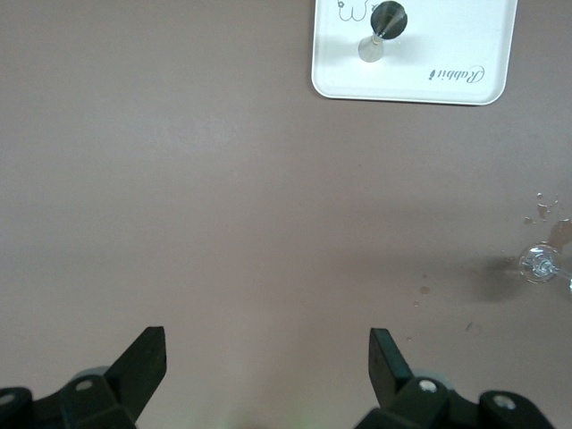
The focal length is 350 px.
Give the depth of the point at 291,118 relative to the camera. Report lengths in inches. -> Roughly 22.7 inches.
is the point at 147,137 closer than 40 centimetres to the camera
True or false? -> False
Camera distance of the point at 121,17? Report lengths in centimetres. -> The depth is 56.0 centimetres.
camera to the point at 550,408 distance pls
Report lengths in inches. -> Its depth is about 25.3 inches.
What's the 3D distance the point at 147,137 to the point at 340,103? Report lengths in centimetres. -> About 33.3 centimetres, straight-line.
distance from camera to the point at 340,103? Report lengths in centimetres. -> The point at 340,103 sits about 57.0 centimetres away.
